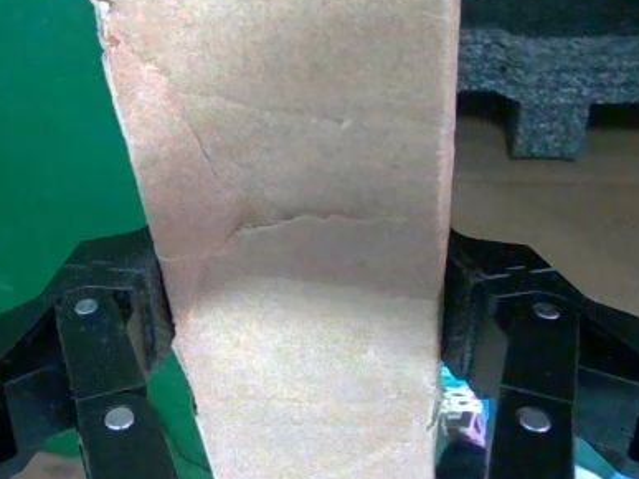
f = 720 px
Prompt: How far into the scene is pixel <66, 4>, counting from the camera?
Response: It's roughly 122.4 cm from the lens.

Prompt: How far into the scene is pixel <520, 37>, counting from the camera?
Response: It's roughly 41.6 cm from the lens.

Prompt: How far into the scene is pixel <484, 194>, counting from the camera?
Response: It's roughly 46.2 cm from the lens.

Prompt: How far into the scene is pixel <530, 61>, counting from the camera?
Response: It's roughly 42.2 cm from the lens.

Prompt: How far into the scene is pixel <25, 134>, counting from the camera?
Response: It's roughly 144.5 cm from the lens.

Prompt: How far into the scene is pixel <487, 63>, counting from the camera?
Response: It's roughly 43.6 cm from the lens.

